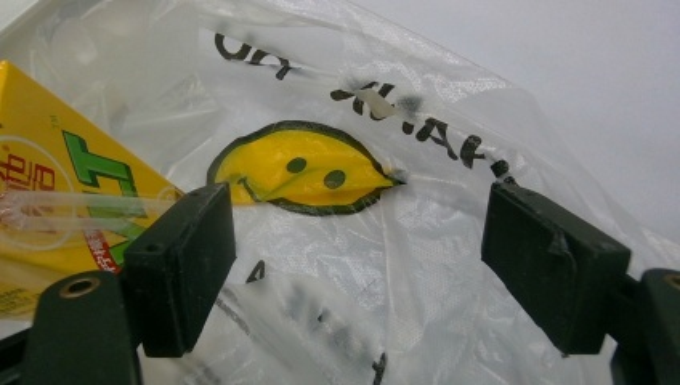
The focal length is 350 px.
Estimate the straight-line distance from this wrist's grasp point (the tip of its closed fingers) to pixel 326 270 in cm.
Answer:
6.7

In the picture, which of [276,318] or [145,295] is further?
[276,318]

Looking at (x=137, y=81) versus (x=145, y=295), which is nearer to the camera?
(x=145, y=295)

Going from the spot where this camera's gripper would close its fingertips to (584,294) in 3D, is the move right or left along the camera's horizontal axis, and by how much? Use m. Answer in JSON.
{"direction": "right", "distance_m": 0.040}

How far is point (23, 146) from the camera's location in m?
0.102

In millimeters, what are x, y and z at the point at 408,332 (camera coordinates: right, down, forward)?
(30, 61, 151)

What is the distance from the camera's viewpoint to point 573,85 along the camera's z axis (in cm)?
19.0

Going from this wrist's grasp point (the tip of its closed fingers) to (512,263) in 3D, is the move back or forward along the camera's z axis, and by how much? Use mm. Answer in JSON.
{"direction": "back", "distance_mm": 23}

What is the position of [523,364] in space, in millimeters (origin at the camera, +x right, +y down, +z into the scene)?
(73, 69, 137)

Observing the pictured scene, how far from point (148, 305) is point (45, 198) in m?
0.065

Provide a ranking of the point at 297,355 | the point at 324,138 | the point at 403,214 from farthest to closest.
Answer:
the point at 324,138 → the point at 403,214 → the point at 297,355

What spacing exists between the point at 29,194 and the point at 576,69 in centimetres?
25.1

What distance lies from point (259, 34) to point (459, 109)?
116 mm

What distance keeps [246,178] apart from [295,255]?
0.182 ft

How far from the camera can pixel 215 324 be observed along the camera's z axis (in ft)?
0.549

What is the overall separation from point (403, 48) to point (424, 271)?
100 mm

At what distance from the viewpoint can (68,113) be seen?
123 millimetres

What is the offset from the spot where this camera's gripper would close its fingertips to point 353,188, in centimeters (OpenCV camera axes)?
(-0.1, -0.8, 6.7)

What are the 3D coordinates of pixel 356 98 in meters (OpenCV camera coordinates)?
(0.009, -0.048, 0.178)

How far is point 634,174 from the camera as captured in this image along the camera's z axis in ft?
0.533

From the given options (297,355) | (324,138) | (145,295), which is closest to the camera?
(145,295)

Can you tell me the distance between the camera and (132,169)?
15.2 centimetres

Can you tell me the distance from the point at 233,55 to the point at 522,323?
21.7 centimetres

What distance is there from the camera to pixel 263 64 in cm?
21.4

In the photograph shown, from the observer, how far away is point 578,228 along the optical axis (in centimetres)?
7.4

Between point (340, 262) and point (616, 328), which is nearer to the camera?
point (616, 328)

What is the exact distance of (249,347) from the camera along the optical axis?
0.160m
